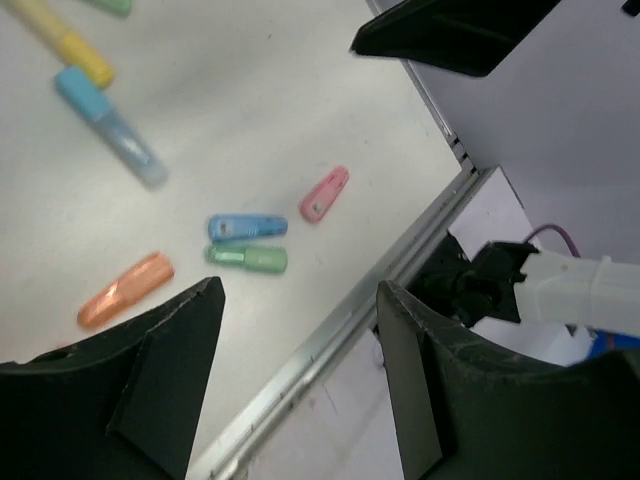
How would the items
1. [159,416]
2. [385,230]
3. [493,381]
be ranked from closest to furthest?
[493,381] → [159,416] → [385,230]

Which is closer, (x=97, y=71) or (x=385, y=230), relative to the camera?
(x=97, y=71)

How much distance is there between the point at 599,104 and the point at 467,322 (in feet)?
1.156

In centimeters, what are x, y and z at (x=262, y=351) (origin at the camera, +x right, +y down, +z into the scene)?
(-5.1, 11.0, 40.1)

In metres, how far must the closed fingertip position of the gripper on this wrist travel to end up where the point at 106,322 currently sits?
0.249

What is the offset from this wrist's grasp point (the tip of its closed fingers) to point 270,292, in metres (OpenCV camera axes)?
(-0.039, 0.034, 0.265)

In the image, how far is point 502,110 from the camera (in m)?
0.603

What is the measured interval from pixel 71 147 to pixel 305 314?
0.275 metres

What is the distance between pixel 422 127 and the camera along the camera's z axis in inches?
22.67

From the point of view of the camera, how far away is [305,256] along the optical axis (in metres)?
0.443

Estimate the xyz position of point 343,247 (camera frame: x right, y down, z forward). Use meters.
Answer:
(0.037, 0.004, 0.472)

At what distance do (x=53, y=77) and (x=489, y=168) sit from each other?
62.4 centimetres

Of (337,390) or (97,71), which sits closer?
(97,71)

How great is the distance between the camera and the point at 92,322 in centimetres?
31.6

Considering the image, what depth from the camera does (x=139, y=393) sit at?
0.083m

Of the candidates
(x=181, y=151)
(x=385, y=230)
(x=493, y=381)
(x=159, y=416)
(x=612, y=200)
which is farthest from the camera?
(x=612, y=200)

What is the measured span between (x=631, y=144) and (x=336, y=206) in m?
0.419

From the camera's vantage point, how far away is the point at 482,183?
633mm

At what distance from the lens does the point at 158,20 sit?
0.388 meters

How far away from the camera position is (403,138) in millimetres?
552

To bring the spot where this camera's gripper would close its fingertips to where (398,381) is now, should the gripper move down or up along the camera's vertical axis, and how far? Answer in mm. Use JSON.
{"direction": "down", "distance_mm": 24}

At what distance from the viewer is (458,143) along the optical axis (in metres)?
0.632

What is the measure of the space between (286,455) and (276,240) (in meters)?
0.221

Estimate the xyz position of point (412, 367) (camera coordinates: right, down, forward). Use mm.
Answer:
(25, 31, 98)

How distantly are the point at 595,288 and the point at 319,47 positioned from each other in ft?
1.324

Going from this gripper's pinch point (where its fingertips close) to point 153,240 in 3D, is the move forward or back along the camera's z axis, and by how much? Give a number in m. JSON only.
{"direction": "forward", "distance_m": 0.209}

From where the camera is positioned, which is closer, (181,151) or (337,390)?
(181,151)
